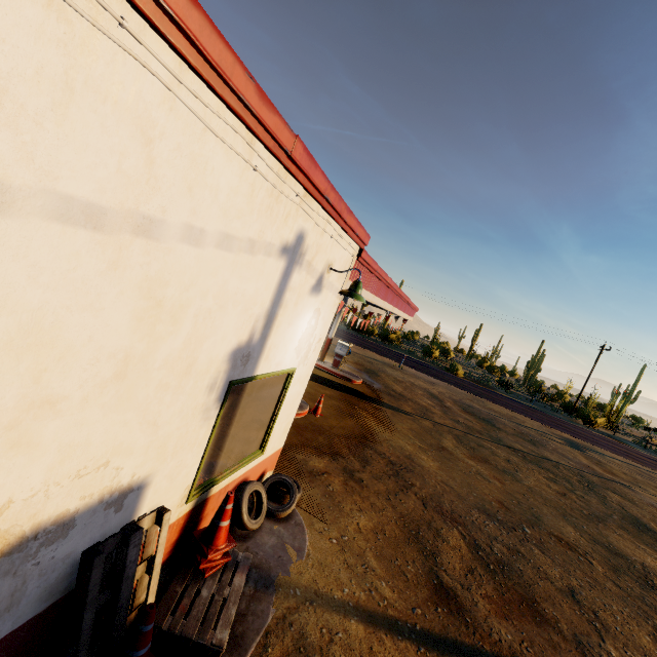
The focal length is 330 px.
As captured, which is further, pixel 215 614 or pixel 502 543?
pixel 502 543

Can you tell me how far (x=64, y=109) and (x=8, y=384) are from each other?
1406mm

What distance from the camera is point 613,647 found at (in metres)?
5.55

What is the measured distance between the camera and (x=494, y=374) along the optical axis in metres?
52.1

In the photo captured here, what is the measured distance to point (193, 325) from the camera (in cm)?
282

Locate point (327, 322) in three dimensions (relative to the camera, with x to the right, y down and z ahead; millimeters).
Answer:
(-9, -102, 5910)

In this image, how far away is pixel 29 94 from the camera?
1387 millimetres

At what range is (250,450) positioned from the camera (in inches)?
203

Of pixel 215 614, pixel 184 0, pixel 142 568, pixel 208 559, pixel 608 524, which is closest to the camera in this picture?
pixel 184 0

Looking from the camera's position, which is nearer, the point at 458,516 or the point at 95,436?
the point at 95,436

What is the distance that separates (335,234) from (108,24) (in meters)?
3.37

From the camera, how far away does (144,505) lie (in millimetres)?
3180

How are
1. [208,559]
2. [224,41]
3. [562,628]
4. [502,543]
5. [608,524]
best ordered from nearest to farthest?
[224,41] < [208,559] < [562,628] < [502,543] < [608,524]

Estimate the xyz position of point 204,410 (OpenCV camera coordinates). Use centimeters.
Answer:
(-131, 86, 347)

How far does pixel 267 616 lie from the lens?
394cm

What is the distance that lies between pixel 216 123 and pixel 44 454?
2426 mm

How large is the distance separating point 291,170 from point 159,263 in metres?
1.56

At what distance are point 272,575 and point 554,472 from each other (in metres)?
14.2

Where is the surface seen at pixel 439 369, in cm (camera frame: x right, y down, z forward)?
(1174, 427, 3462)

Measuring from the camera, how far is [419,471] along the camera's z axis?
942 cm

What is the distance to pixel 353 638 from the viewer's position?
13.2ft

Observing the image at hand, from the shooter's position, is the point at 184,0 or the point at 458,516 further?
the point at 458,516

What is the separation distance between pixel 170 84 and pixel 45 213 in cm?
100
